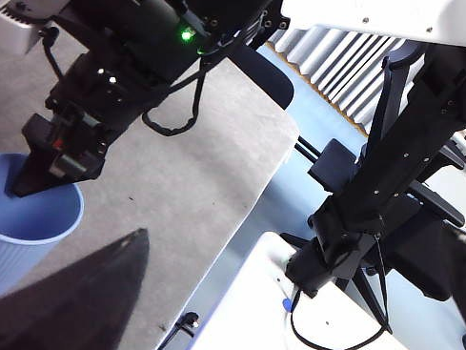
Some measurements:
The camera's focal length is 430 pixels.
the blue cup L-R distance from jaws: left by 23.2 centimeters
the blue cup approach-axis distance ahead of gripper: 21.1 centimeters
